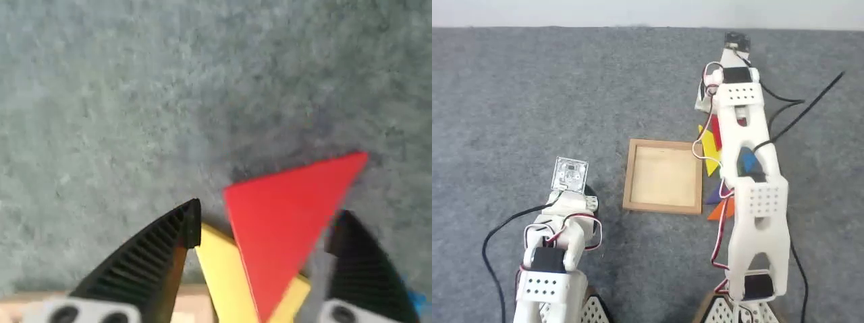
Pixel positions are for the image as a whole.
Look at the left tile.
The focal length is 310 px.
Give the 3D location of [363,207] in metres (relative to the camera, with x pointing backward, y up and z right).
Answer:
(-0.148, -0.024, 0.073)

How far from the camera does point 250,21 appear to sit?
0.14m

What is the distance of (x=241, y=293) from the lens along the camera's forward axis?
0.522ft

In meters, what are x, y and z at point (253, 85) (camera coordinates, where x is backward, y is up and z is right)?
(-0.146, 0.035, 0.020)

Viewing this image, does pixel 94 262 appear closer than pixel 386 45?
No

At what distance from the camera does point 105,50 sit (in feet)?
0.51

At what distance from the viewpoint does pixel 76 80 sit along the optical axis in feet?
0.52

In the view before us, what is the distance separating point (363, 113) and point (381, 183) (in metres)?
0.03

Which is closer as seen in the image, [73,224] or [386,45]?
[386,45]

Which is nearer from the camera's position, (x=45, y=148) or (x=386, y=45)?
(x=386, y=45)

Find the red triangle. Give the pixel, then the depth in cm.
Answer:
(284,215), 15.0 cm

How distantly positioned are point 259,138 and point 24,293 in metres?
0.17

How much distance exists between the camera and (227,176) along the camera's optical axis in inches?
6.14

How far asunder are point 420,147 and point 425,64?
0.04 metres

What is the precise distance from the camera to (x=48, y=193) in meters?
0.17

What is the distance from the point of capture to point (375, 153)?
0.470ft

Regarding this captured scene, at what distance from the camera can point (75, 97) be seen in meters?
0.16

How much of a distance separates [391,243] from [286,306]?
0.06 m
